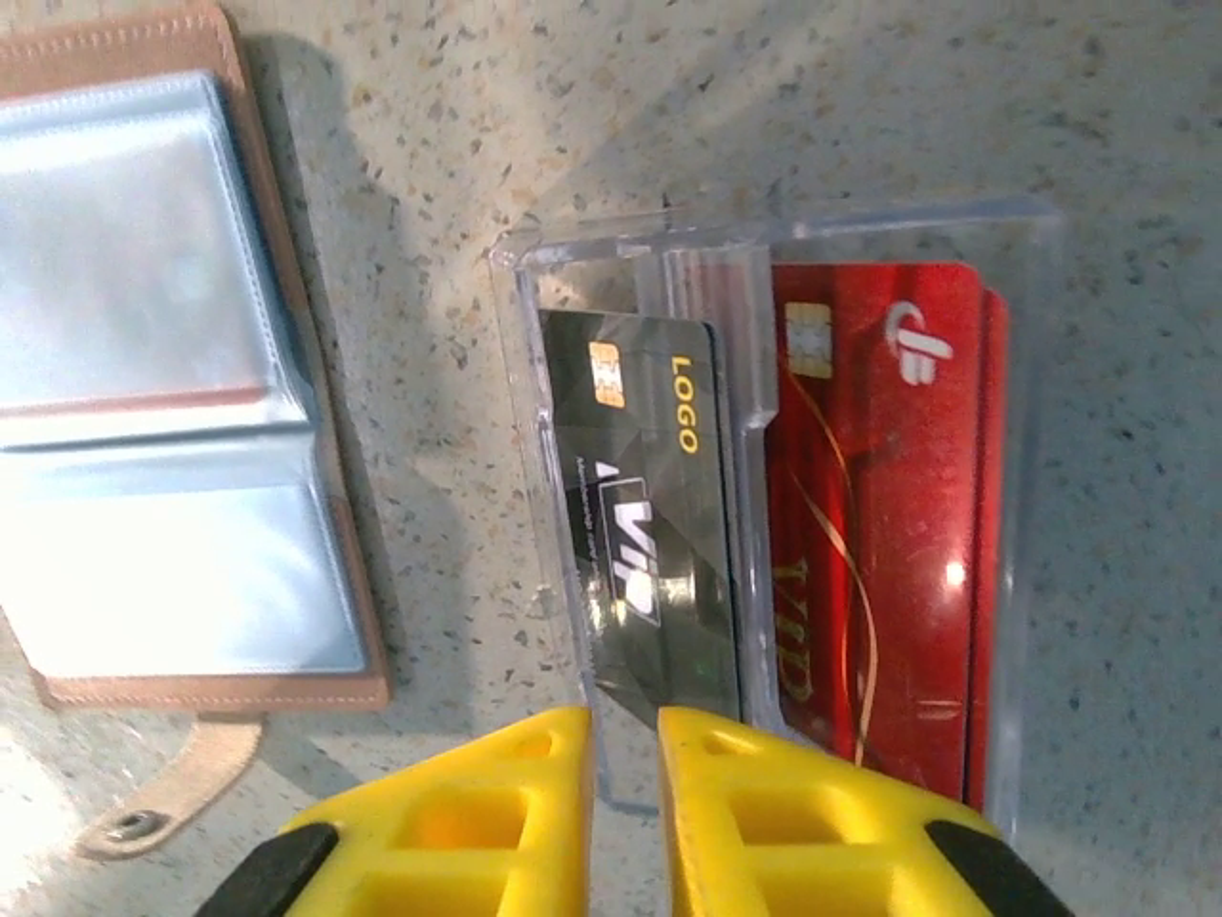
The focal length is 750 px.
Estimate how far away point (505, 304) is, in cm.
15.5
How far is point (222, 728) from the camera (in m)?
0.203
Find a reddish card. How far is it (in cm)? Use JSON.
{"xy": [884, 457], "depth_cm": 10.5}
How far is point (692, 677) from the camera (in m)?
0.133
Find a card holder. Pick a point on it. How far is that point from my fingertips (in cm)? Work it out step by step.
Where the fingertips would meet: pixel (624, 744), depth ~ 9.3 cm
Card holder: pixel (142, 314), depth ~ 15.7 cm
Forward = object depth - fingertip depth = 15.7 - 9.3 = 6.4 cm
Right of the fingertips ~ -10.1 cm
Down from the fingertips ~ -6.7 cm
Straight-line distance = sqrt(forward**2 + right**2 + down**2) = sqrt(6.4**2 + (-10.1)**2 + (-6.7)**2) = 13.7 cm
